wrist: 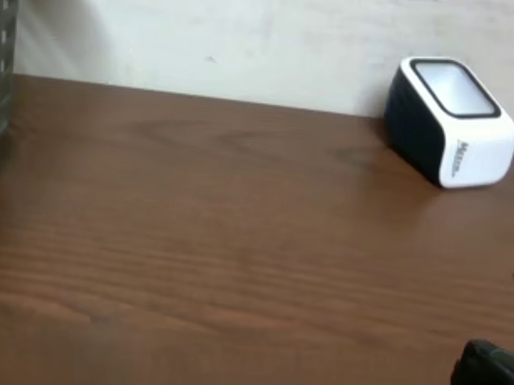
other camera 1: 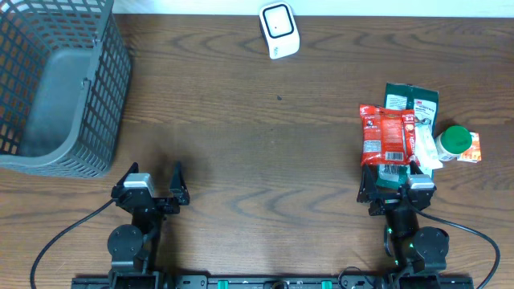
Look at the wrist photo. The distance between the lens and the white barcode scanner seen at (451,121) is 484 millimetres.
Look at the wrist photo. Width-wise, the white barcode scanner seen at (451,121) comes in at 138 millimetres.
